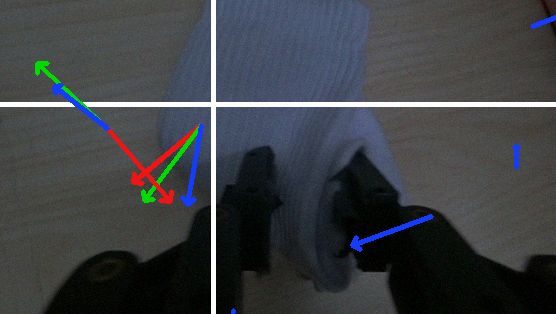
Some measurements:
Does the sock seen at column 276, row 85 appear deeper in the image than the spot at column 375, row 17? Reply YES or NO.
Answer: NO
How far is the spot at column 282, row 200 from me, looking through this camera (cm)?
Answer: 9.3 cm
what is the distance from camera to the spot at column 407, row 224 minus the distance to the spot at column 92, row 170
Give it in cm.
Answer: -4.8 cm
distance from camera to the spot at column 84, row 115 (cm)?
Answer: 11.7 cm
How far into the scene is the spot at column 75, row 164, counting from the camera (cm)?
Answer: 11.4 cm
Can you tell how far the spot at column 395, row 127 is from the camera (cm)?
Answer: 13.4 cm
